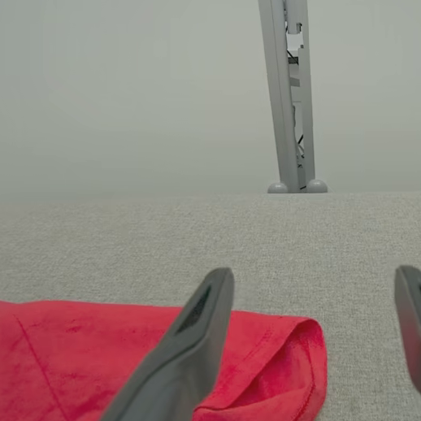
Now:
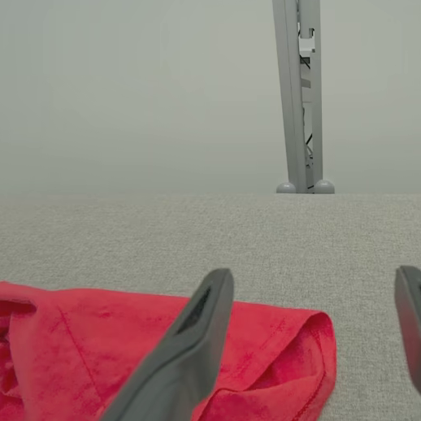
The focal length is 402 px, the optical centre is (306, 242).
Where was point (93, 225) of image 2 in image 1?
[73, 231]
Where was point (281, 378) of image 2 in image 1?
[267, 392]
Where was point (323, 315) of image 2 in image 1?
[313, 322]
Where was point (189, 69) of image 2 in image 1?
[175, 68]
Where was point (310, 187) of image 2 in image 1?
[303, 187]
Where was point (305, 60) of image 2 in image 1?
[294, 60]
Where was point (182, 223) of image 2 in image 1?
[166, 226]
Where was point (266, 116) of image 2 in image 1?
[255, 115]
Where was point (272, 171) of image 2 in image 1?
[262, 171]
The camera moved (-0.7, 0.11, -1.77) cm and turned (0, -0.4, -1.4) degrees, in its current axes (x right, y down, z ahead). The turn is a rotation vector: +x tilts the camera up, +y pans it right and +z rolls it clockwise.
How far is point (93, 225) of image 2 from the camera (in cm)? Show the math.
Same point in image 1: (73, 231)
Lens distortion: small
Without the rotation = (73, 231) rotated by (0, 0.4, 1.4) degrees = (77, 225)
Shift in x = 77 - 93 = -16 px
Pixels from centre = 77 - 306 = -229 px
Depth = (focal length * move right - pixels from centre * move ahead) / shift = (402 * (-0.7) - (-229) * (-1.77)) / (-16) = (-281.4 - 405.33) / (-16) = -686.73 / (-16) = 42.9 cm
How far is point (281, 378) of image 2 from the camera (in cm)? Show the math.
Same point in image 1: (267, 392)
Lens distortion: small
Without the rotation = (267, 392) rotated by (0, 0.4, 1.4) degrees = (266, 391)
Shift in x = 266 - 281 = -15 px
Pixels from centre = 266 - 306 = -40 px
Depth = (focal length * move right - pixels from centre * move ahead) / shift = (402 * (-0.7) - (-40) * (-1.77)) / (-15) = (-281.4 - 70.8) / (-15) = -352.2 / (-15) = 23.5 cm
